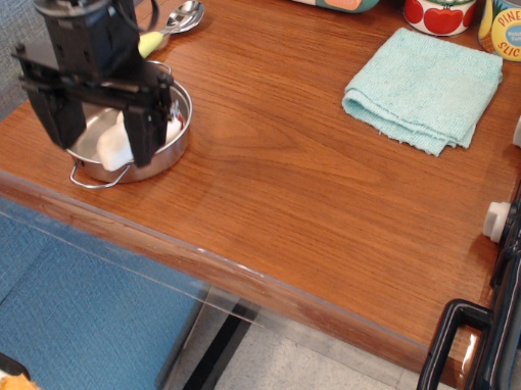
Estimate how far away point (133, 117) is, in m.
0.367
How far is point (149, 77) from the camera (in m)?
0.362
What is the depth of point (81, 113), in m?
0.416
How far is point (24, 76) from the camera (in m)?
0.384
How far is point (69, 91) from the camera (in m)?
0.380
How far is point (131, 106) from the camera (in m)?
0.369
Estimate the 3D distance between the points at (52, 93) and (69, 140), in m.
0.042
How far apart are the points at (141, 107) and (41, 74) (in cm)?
6.8
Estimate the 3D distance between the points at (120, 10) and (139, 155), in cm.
9.1
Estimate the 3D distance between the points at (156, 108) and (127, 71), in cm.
2.7
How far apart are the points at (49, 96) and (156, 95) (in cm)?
6.7
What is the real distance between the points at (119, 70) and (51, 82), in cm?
5.0
